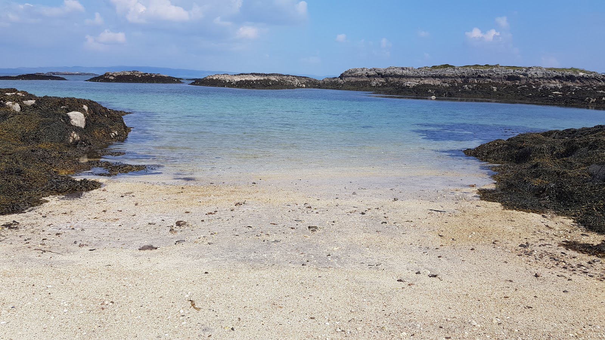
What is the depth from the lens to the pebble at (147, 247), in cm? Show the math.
Opposite edges: (138, 248), (157, 247)
True span across the line of sight ≈ 27.0 cm
Apparent span = √((157 − 138)² + (248 − 247)²) = 19 px
Focal length ≈ 410 px
Distance = focal length × true span / apparent span = 410 × 27.0 / 19 = 582.6 cm
